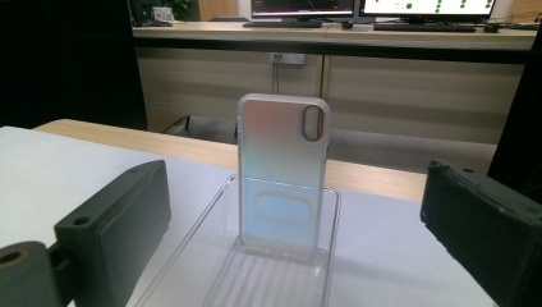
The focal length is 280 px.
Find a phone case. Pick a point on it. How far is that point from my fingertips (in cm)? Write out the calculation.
Where the fingertips would meet: at (292, 169), depth ≈ 11.2 cm
Phone case: at (283, 122), depth ≈ 22.3 cm
Ahead = object depth - fingertip depth = 22.3 - 11.2 = 11.1 cm
Right of the fingertips ≈ 0.1 cm
Down from the fingertips ≈ -3.1 cm
Total distance = √(ahead² + right² + down²) = √(11.1² + 0.1² + (-3.1)²) = 11.5 cm
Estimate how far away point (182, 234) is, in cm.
28.9
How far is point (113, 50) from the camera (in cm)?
121.7
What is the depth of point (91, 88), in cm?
133.2
